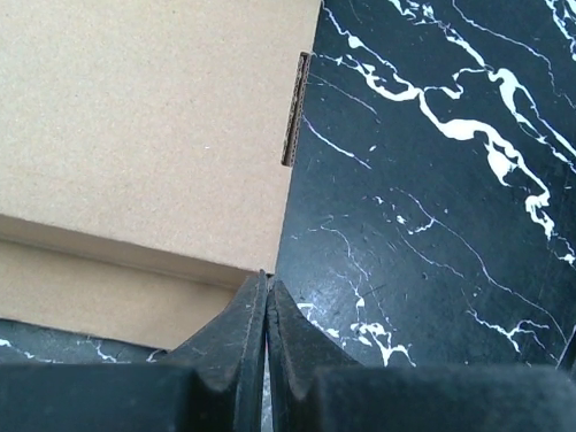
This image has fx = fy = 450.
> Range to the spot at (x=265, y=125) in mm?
166 mm or so.
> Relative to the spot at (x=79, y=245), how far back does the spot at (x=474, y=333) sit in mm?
The gap is 57 mm.
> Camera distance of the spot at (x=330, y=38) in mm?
The camera is 227 mm from the spot at (x=330, y=38).
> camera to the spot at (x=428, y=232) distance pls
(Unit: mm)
The spot at (x=428, y=232) sits about 214 mm away.
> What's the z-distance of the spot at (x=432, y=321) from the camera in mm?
Depth: 202 mm.
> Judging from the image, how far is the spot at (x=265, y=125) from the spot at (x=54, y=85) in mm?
About 73 mm, straight-line.
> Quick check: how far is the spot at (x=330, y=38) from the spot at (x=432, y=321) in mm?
I get 144 mm.
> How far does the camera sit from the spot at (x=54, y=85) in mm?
148 mm.
